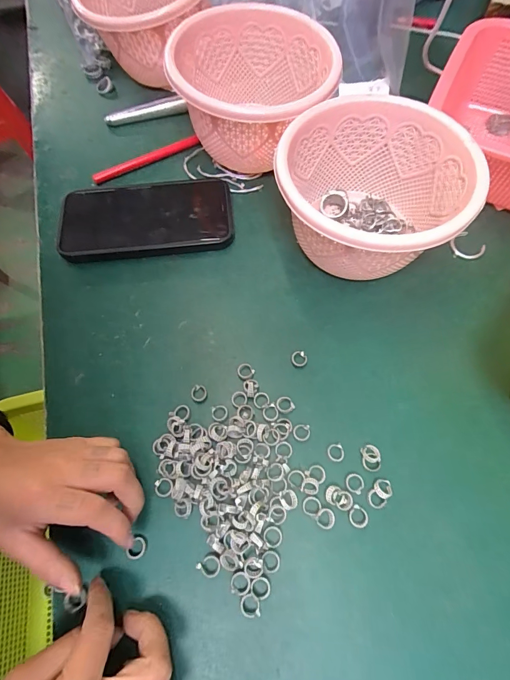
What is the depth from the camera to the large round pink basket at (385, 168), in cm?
30.0
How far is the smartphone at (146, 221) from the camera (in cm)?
33.8
